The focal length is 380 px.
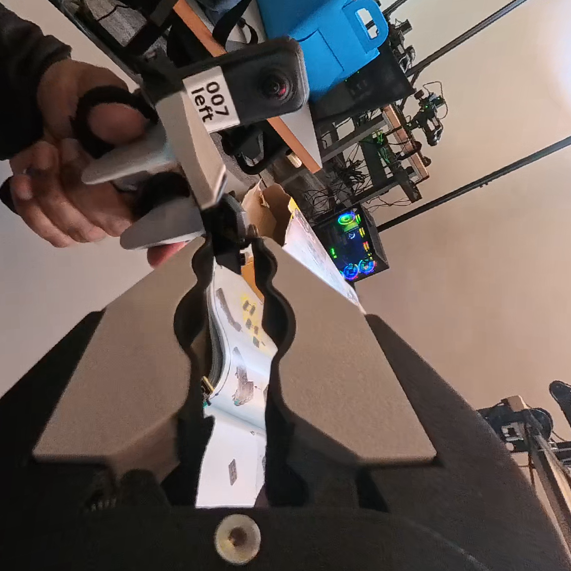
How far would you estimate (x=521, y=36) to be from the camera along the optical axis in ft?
11.489

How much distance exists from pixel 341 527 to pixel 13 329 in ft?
0.831

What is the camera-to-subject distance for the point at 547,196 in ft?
9.440

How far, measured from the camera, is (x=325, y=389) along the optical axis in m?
0.078

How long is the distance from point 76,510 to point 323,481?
3.8cm

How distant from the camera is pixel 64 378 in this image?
2.85 inches

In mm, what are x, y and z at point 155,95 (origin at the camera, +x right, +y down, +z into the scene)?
(-59, -86, 164)

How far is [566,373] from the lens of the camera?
7.929 ft

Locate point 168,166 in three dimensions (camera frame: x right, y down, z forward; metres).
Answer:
(-0.070, -0.070, 0.217)

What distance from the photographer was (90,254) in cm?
30.2

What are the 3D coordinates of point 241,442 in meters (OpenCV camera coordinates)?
(-0.045, 0.148, 0.368)

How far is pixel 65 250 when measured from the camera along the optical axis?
283 mm

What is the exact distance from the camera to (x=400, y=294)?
3166 millimetres

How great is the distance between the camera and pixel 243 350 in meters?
0.388
